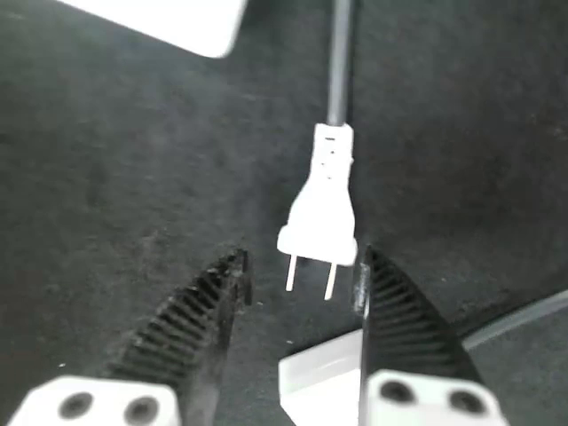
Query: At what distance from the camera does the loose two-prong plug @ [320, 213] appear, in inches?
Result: Estimated at 5in.
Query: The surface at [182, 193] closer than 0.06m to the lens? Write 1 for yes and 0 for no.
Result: 0
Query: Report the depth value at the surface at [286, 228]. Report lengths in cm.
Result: I'd say 13cm.
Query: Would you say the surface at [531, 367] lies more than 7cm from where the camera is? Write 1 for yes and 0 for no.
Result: 1
